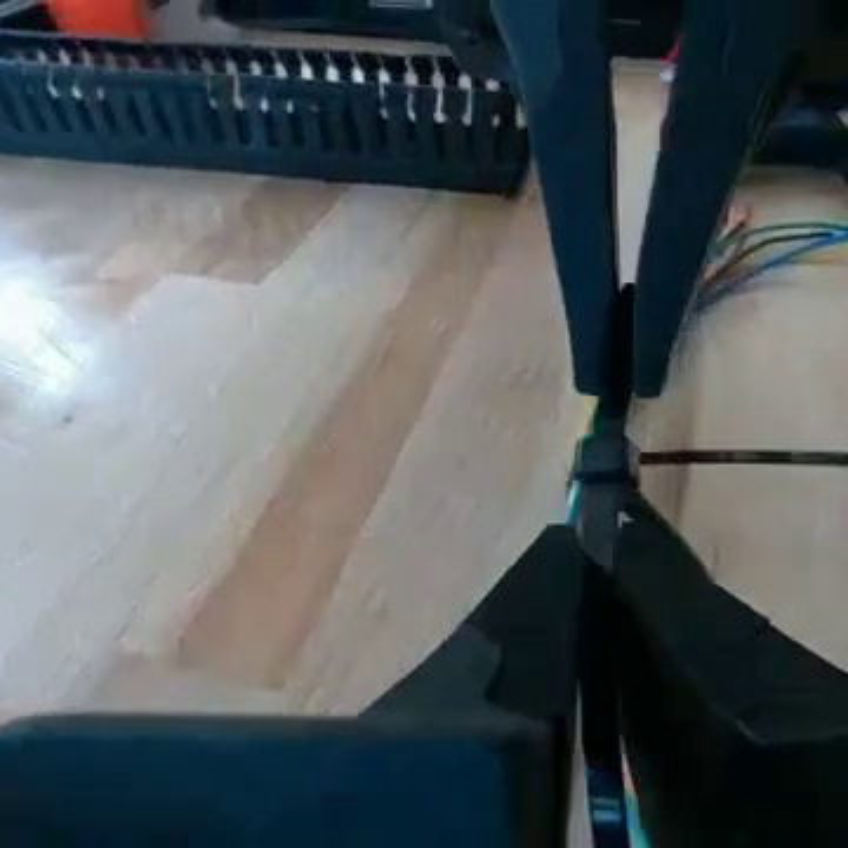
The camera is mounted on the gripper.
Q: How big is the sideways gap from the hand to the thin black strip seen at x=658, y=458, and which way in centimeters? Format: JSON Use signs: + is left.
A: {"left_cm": -3.4}
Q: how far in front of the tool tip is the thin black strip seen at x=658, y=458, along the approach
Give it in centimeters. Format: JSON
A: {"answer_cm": 12.3}
